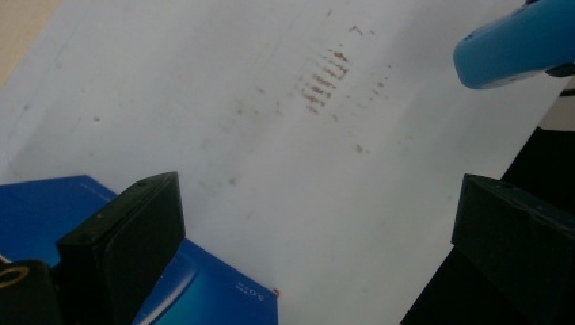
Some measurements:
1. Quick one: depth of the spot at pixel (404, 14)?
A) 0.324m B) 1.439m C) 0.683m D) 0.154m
A
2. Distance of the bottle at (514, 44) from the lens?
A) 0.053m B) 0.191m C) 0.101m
B
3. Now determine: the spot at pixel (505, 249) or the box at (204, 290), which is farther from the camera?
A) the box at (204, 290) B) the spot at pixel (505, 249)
A
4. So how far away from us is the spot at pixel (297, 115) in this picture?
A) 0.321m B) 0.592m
A
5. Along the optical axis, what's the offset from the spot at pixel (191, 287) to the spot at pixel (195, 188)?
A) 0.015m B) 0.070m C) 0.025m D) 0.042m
B
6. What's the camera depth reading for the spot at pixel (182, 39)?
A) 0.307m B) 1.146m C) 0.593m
A
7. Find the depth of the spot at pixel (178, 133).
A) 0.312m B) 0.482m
A
